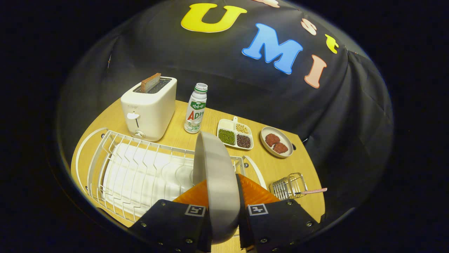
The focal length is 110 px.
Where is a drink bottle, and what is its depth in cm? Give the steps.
Pixel: (195, 109)
Endpoints: (187, 106), (204, 110)
Apparent size = sqrt((204 - 187)^2 + (110 - 106)^2) = 17 px
Real size: about 5.1 cm
Depth = focal length * real size / apparent size = 110 * 5.1 / 17 = 33.0 cm
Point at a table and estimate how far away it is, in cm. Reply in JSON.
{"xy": [281, 165], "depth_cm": 41.0}
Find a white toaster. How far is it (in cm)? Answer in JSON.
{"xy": [149, 107], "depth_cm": 21.1}
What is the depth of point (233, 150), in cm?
38.9
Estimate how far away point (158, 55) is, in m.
0.363
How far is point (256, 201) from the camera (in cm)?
7.6
